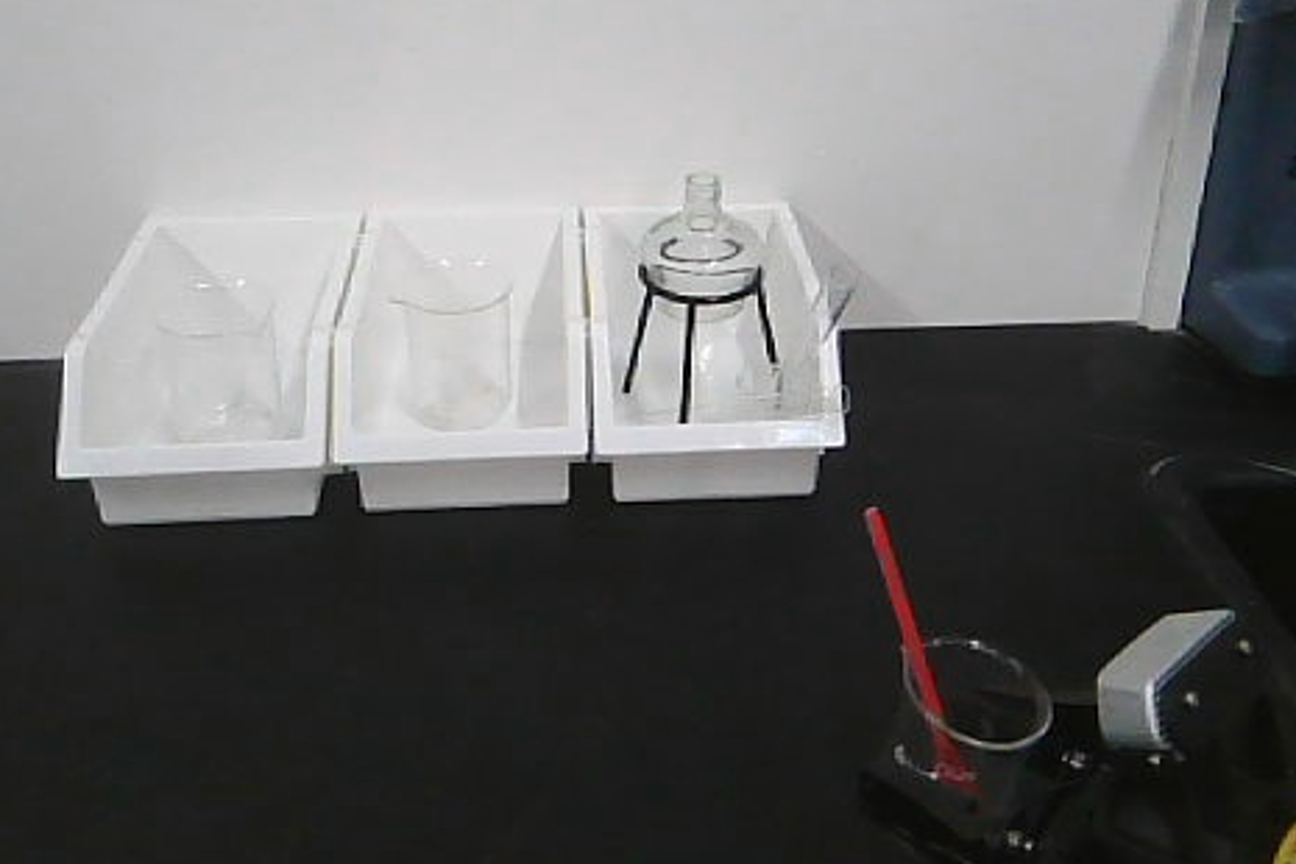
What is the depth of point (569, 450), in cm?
83.2
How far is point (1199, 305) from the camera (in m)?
1.050
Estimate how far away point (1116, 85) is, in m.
1.012
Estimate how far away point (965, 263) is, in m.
1.055
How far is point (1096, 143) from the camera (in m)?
1.030
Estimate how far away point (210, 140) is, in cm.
97.5
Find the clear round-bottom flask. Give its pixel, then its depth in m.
(698, 266), 0.902 m
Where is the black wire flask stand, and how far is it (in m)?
(687, 338), 1.037 m
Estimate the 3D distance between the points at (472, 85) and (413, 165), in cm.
7.5
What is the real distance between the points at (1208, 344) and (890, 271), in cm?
24.6
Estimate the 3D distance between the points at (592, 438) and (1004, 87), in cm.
41.0
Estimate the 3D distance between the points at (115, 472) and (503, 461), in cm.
23.1
